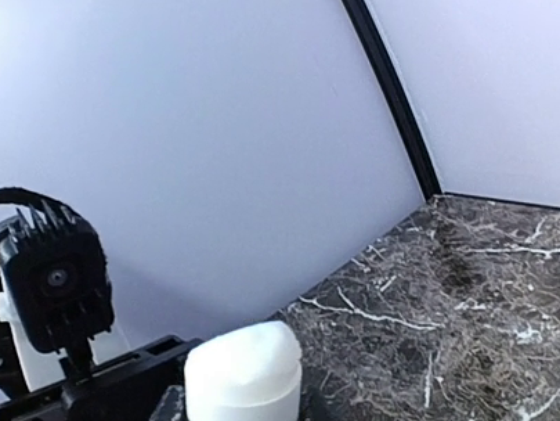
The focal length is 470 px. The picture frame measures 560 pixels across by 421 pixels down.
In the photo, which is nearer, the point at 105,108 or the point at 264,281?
the point at 105,108

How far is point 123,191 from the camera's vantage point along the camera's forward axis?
0.717 meters

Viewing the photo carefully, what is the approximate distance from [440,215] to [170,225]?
478mm

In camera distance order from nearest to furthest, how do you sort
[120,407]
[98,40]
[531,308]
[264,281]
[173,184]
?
[120,407], [531,308], [98,40], [173,184], [264,281]

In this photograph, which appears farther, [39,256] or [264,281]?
[264,281]

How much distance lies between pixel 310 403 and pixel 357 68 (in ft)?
2.816

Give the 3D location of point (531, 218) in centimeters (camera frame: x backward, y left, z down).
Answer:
(-68.1, -39.8, 1.9)

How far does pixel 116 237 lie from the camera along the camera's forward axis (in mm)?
721

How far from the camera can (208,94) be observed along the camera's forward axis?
0.755 meters

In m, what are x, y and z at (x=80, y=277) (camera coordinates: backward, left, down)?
(-0.162, 0.072, 0.026)

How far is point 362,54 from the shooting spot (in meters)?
0.882

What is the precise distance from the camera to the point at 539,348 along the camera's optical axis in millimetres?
462

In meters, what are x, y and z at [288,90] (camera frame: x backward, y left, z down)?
(-0.818, -0.016, -0.210)

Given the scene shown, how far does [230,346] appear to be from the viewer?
0.256 feet

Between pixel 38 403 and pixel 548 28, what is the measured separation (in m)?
0.675

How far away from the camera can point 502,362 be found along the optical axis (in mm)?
474

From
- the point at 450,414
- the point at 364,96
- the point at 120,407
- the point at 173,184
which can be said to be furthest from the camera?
the point at 364,96

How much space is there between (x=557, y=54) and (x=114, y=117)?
2.170 feet

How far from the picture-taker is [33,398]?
174 mm

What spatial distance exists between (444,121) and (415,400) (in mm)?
538

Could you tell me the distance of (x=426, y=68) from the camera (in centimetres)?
80.5

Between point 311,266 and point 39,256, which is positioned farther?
point 311,266

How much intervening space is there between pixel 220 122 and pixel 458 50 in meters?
0.415
